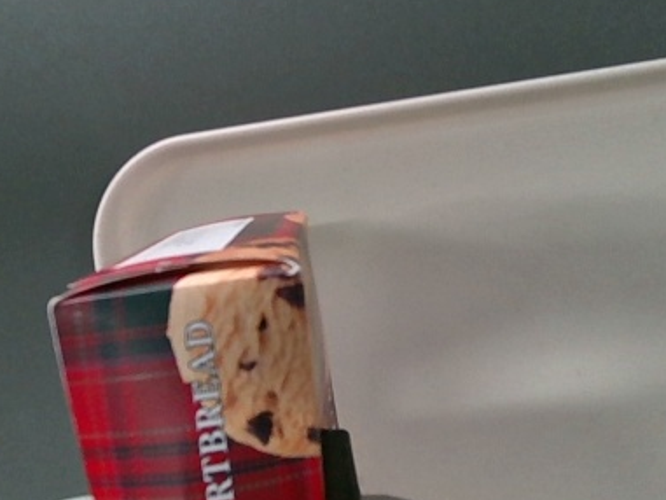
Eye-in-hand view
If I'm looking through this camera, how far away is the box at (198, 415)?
The picture puts the box at (198, 415) at a depth of 94 mm.

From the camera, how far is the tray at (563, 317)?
The z-distance from the camera to the tray at (563, 317) is 217 mm.

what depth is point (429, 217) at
Measured from the camera, point (429, 217) is 218 mm away.

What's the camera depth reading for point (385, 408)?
The depth of point (385, 408) is 221 mm.

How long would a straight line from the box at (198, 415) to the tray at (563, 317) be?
Measured in 3D, the distance from the box at (198, 415) to the tray at (563, 317) is 153 mm.

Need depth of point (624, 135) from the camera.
Point (624, 135) has a depth from the camera of 215 mm.

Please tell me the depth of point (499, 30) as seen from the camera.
The picture puts point (499, 30) at a depth of 225 mm.

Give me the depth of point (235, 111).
The z-distance from the camera to point (235, 111) is 231 mm.

